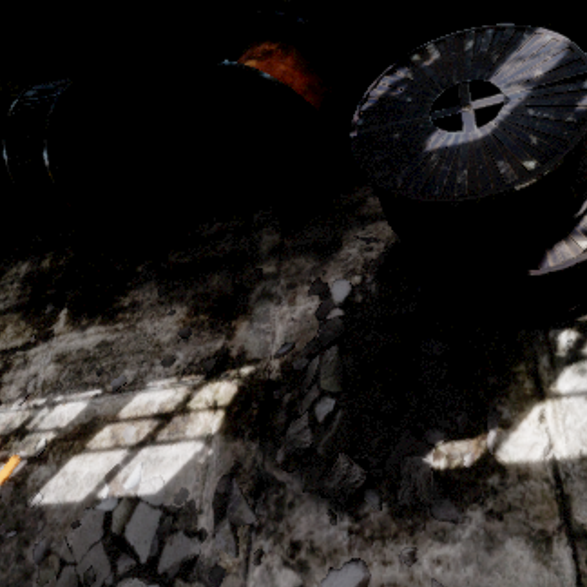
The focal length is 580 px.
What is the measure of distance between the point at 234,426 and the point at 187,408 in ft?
2.21

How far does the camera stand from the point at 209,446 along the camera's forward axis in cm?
625

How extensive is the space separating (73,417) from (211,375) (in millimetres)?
1819

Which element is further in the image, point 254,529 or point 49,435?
point 49,435

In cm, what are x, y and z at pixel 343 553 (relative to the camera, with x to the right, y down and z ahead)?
(45, 215, 513)

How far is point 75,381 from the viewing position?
299 inches

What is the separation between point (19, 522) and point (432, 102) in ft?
20.0

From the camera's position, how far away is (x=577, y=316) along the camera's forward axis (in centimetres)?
513

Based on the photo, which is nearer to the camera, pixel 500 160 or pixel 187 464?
pixel 500 160

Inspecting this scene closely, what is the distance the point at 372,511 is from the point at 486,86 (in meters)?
3.82

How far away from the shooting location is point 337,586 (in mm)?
5022

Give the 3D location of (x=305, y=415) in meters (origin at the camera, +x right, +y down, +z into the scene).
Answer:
(0.14, 1.12, 5.65)

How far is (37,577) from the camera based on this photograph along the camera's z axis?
639 cm

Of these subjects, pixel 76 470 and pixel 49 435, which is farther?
pixel 49 435

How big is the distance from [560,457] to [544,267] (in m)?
1.55

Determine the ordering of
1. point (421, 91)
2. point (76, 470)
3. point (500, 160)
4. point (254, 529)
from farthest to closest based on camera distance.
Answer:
point (76, 470)
point (254, 529)
point (421, 91)
point (500, 160)

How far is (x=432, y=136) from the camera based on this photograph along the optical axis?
183 inches

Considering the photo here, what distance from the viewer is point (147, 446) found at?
6.60 m

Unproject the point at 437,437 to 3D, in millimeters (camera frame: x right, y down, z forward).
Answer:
(1303, 1254, 5211)

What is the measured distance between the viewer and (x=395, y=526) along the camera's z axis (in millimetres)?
5033

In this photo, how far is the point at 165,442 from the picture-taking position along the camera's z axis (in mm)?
6514

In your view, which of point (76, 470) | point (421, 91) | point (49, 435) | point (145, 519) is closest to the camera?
point (421, 91)

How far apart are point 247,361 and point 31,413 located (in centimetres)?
292
